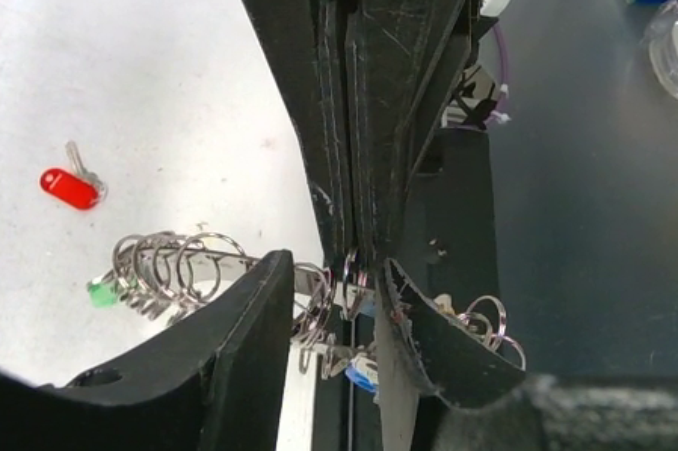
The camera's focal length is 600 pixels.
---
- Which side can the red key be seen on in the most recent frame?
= left
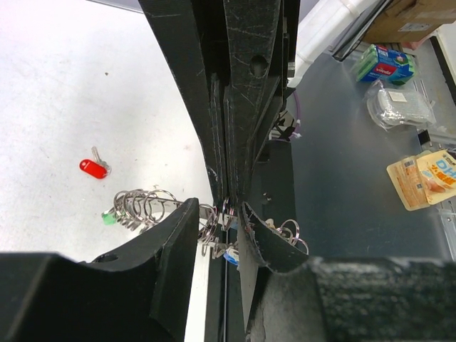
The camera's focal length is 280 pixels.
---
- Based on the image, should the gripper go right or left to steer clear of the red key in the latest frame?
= right
